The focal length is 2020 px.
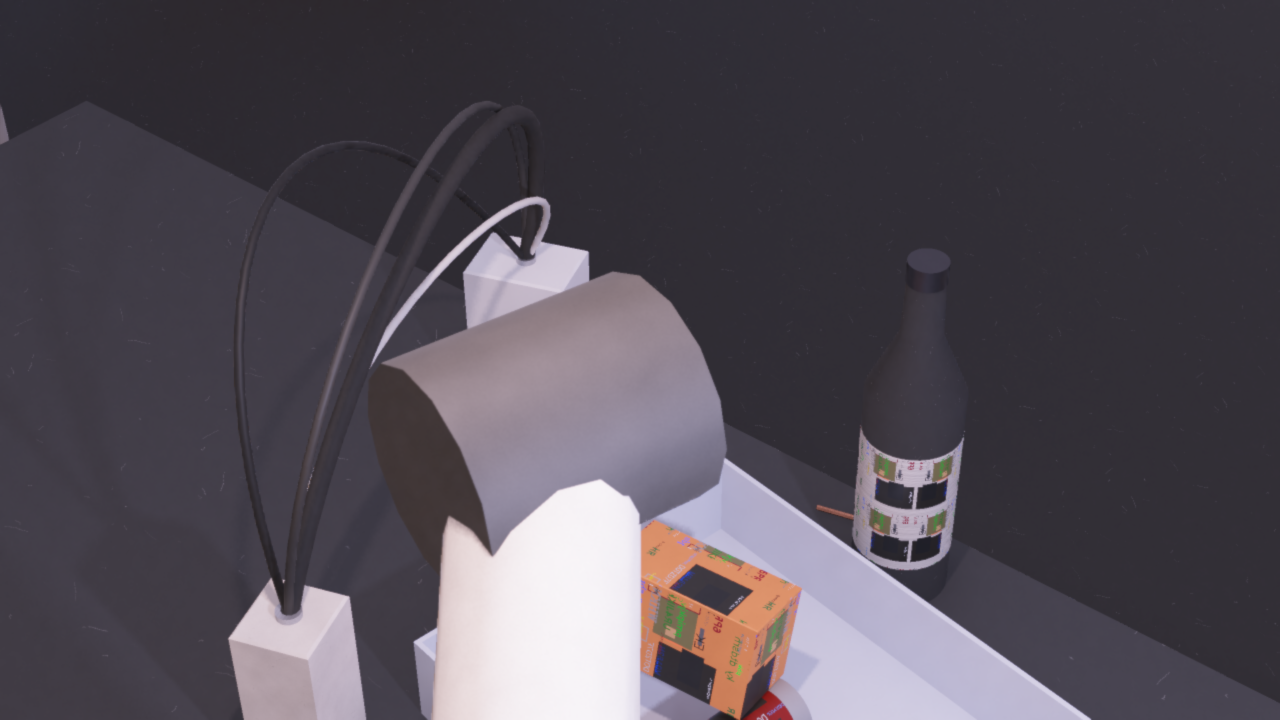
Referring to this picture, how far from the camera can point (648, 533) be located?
1.427 metres

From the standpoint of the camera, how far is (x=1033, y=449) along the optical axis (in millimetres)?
2810

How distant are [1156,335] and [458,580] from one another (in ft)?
8.025

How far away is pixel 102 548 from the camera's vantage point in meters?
1.615

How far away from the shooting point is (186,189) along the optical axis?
202.4cm

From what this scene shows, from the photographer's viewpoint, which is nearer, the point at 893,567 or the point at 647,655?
the point at 647,655

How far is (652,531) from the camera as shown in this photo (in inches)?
56.28

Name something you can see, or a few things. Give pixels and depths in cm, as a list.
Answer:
- box [711,620]: 136.3 cm

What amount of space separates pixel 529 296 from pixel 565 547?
959mm

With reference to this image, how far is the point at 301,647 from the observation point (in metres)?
1.343

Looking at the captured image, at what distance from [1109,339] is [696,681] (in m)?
1.763

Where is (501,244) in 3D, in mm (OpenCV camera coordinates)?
(-117, -97, 1697)

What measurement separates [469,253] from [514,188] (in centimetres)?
19.6

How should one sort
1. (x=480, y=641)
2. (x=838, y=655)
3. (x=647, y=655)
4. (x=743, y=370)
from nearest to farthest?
(x=480, y=641)
(x=647, y=655)
(x=838, y=655)
(x=743, y=370)

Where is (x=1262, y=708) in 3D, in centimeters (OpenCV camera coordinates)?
(45.5, 25.5, 147.2)

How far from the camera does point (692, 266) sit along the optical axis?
3.161 metres

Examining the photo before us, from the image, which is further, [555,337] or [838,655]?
[838,655]

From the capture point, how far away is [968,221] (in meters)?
3.253
